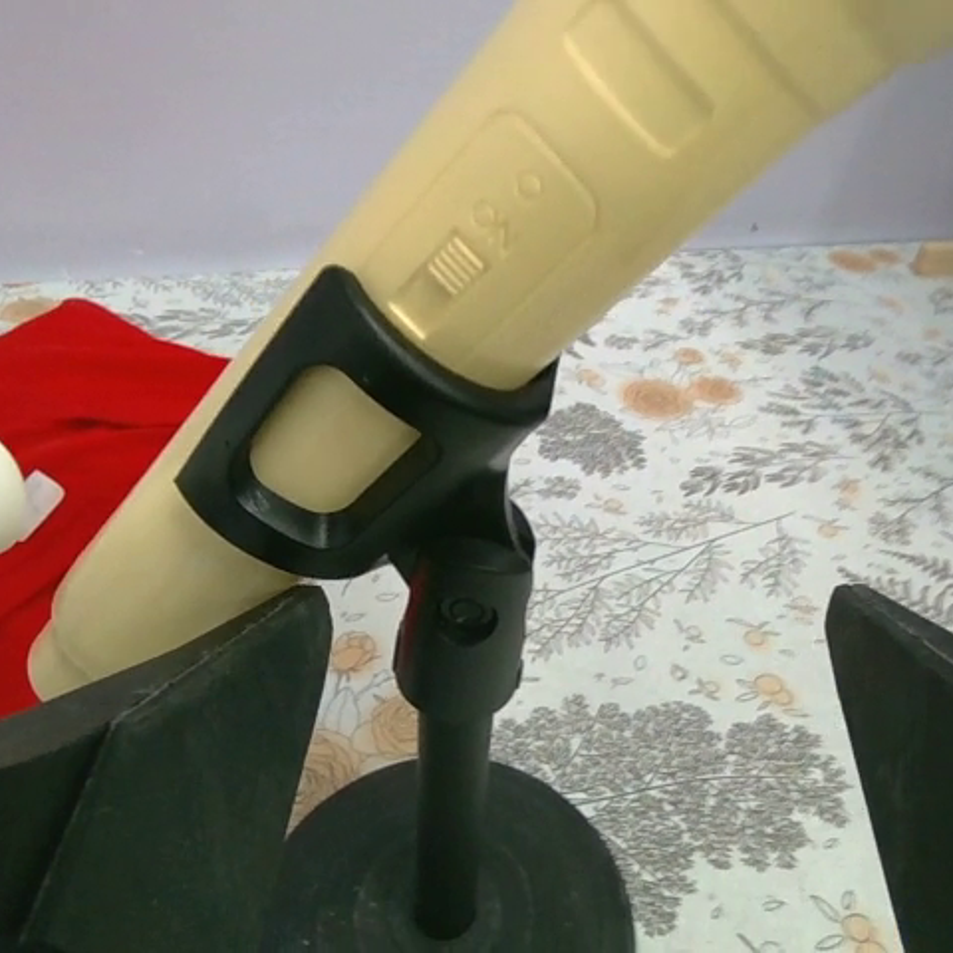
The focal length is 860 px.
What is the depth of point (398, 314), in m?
0.104
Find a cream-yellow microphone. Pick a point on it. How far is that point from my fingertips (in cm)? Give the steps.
Where the fingertips would meet: pixel (583, 593), depth ≈ 14.9 cm
Cream-yellow microphone: pixel (624, 108), depth ≈ 9.1 cm
Forward = object depth - fingertip depth = 9.1 - 14.9 = -5.8 cm
Right of the fingertips ≈ 0.5 cm
Down from the fingertips ≈ -5.9 cm
Straight-line distance = √(forward² + right² + down²) = √((-5.8)² + 0.5² + (-5.9)²) = 8.3 cm
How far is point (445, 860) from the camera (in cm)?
20.7
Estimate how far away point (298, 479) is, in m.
0.119
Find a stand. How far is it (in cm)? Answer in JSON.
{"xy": [447, 858], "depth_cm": 20.6}
